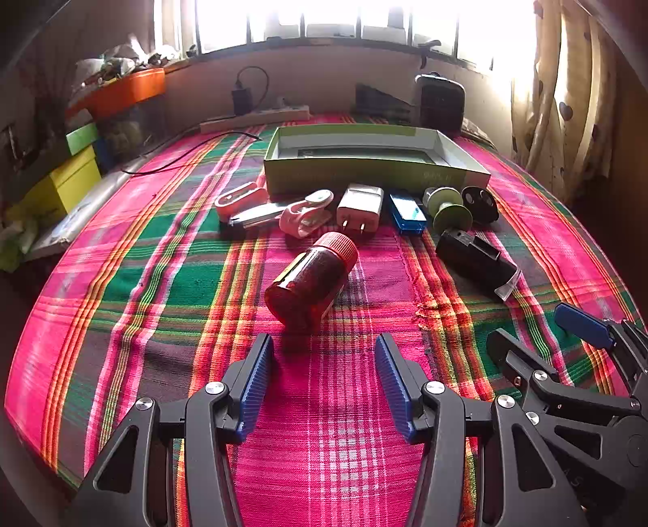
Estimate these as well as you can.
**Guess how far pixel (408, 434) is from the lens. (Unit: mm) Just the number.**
62

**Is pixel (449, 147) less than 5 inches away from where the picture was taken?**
no

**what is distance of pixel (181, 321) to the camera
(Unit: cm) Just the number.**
13.5

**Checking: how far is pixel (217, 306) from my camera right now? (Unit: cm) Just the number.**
14.4

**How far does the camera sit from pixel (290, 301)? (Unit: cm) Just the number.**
11.6

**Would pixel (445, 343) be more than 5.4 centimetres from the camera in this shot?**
yes

